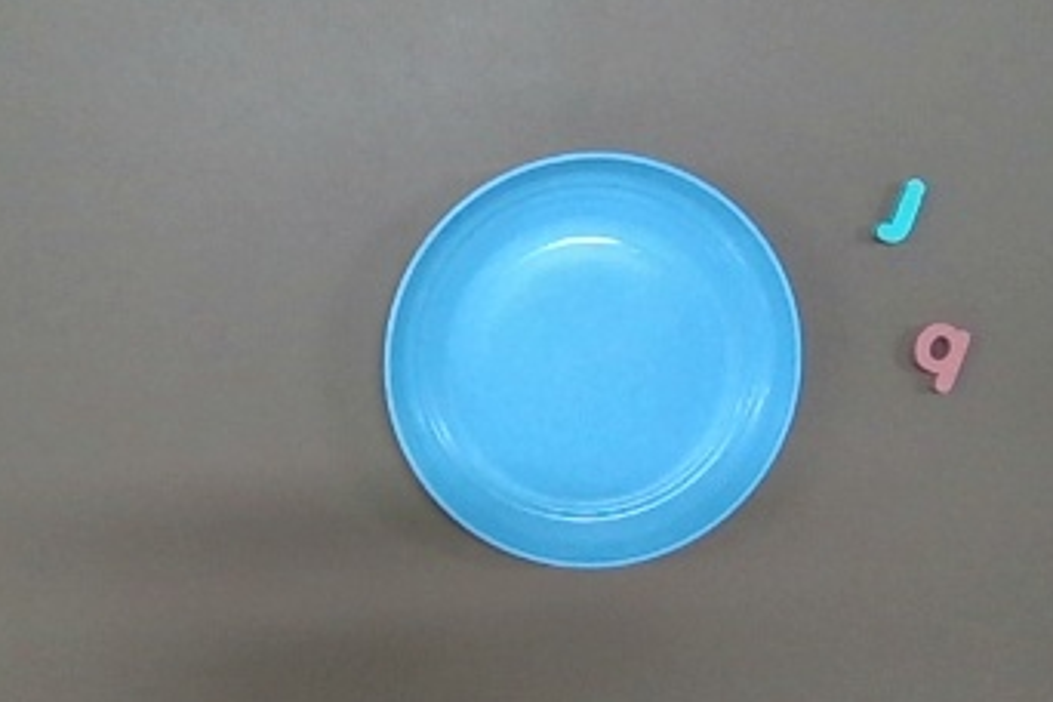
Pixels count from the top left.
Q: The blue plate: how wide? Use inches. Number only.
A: 7.7
